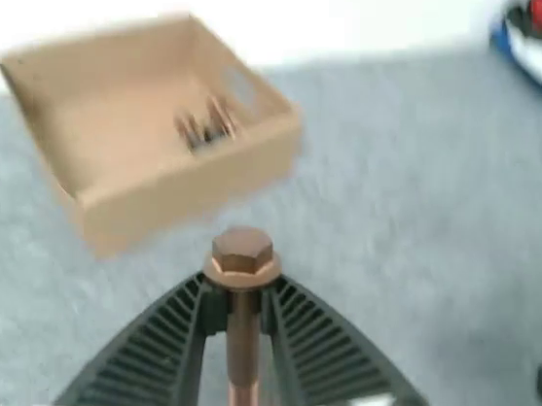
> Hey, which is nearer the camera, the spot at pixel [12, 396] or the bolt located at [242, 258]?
the bolt located at [242, 258]
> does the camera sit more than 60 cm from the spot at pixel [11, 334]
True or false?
false
